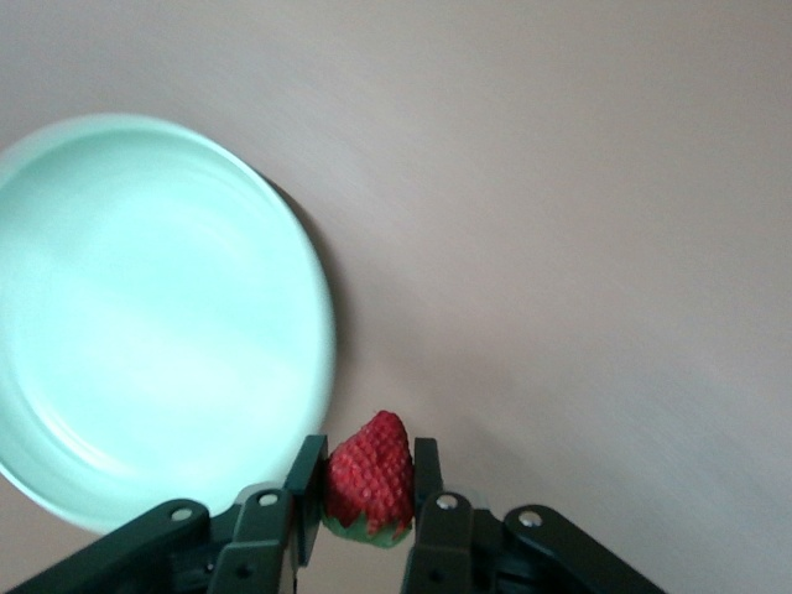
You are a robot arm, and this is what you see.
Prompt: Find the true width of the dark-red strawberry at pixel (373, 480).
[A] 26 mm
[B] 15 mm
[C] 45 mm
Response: A

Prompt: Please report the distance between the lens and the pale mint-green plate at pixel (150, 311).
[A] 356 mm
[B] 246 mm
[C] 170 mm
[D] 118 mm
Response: B

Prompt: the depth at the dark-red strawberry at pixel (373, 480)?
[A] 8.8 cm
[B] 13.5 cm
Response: B

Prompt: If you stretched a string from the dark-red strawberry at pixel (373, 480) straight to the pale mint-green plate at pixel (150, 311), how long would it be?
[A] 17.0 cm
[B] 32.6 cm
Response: A

